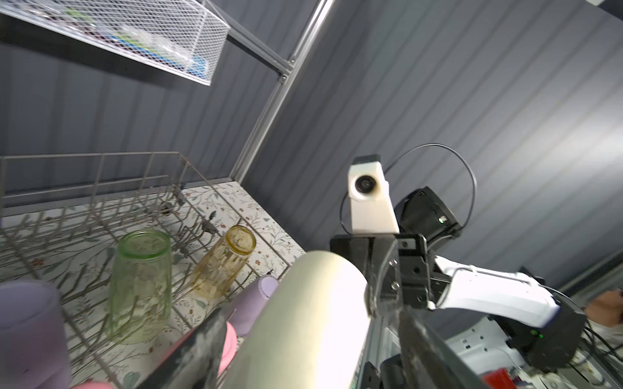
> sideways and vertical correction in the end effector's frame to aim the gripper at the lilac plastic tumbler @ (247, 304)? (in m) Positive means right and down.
-0.115, 0.258
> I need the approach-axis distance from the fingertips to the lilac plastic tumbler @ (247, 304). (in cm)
20.6
